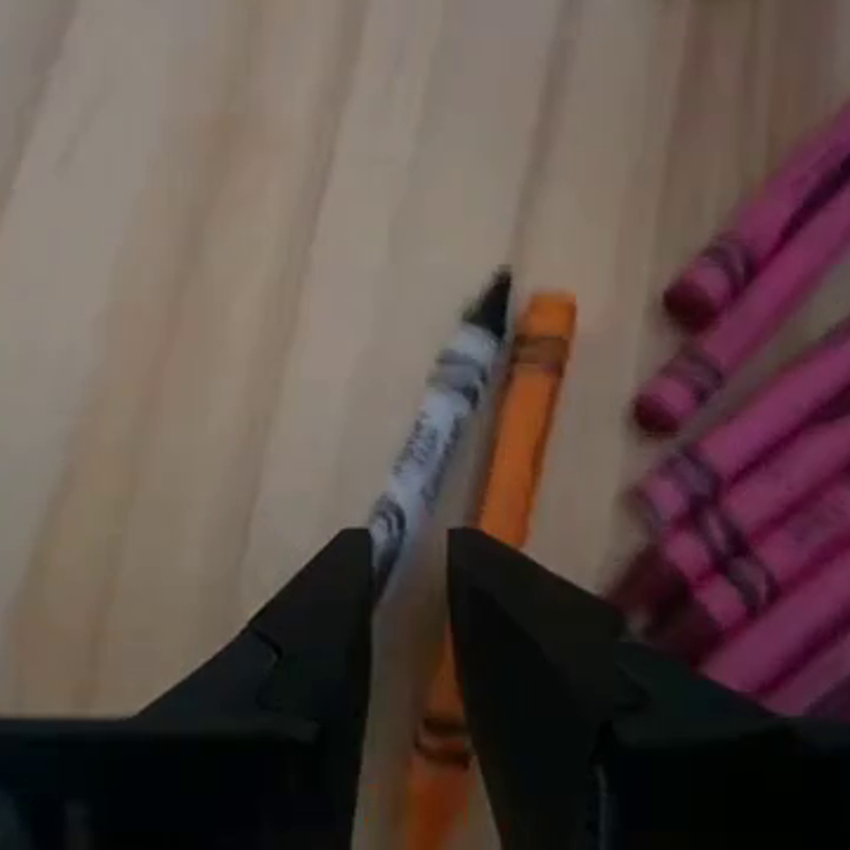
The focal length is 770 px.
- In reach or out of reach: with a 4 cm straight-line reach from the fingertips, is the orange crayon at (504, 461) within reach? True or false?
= true
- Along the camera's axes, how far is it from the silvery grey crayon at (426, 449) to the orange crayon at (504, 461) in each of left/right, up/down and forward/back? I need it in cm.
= right by 1.2, down by 0.2 and back by 0.1
